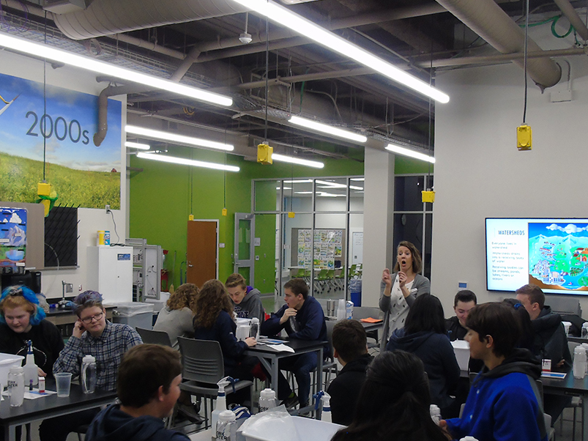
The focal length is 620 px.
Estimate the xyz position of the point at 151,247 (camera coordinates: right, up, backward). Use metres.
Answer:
(-2.42, -0.46, -10.49)

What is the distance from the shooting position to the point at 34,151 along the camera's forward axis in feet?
23.5

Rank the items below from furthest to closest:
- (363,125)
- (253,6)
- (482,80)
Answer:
(363,125)
(482,80)
(253,6)

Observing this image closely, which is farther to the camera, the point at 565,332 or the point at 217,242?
the point at 217,242

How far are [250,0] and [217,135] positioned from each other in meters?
9.50

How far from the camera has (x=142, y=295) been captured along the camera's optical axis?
10.2m

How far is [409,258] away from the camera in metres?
5.55

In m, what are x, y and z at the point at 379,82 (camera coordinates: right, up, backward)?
(1.29, 2.06, -9.51)

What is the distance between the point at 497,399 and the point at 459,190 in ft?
19.5

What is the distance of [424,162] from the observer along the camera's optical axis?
13103 mm

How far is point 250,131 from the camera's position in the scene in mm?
13459

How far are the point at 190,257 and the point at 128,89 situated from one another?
22.6 ft

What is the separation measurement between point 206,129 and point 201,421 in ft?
29.2

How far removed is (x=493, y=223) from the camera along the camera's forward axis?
763cm

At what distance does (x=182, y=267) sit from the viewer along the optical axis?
14.4 metres

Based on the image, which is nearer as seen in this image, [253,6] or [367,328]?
[253,6]

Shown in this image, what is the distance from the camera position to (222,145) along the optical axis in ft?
37.6

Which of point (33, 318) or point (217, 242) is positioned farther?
point (217, 242)

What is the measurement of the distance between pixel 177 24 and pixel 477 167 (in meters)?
4.06

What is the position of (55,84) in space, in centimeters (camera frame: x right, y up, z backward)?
(-282, 159, -745)

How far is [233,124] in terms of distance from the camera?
1287cm

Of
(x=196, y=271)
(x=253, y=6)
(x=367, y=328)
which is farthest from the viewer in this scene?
(x=196, y=271)

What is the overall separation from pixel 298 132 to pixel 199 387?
8.56m
